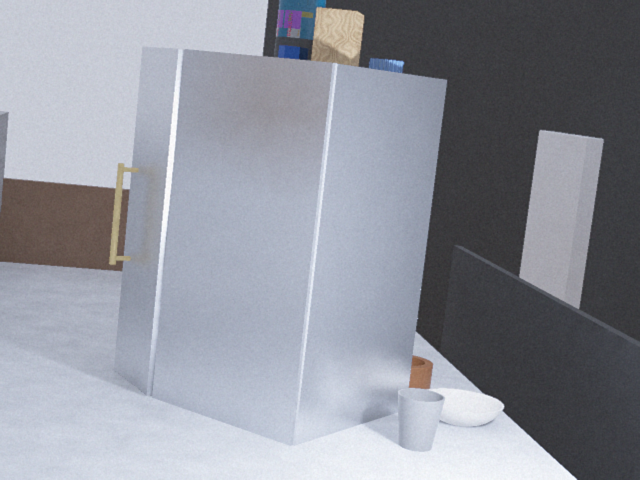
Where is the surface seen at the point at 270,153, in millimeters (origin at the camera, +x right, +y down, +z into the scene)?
(-73, -127, 1618)

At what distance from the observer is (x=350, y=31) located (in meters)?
1.61

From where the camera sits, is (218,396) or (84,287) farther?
(84,287)

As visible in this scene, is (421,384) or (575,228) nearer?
(421,384)

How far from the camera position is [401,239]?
1.77m

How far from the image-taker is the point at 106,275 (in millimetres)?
2780

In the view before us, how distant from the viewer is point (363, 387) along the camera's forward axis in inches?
68.99

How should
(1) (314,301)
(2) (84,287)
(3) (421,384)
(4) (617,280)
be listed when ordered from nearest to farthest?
1. (1) (314,301)
2. (3) (421,384)
3. (2) (84,287)
4. (4) (617,280)

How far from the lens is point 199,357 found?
5.637 ft

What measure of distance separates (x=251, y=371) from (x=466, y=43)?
4514mm

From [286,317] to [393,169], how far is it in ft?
0.96

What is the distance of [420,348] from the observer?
235.6 centimetres

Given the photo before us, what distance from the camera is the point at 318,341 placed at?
5.341 feet

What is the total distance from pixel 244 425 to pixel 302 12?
66.4cm

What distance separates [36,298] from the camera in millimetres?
2423

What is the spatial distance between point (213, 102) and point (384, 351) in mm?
484

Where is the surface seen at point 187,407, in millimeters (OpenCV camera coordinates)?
(-209, 264, 1738)
